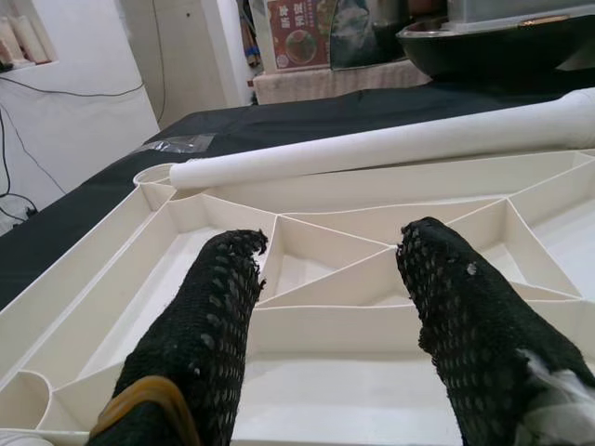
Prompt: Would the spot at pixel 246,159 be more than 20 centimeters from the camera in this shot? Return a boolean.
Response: True

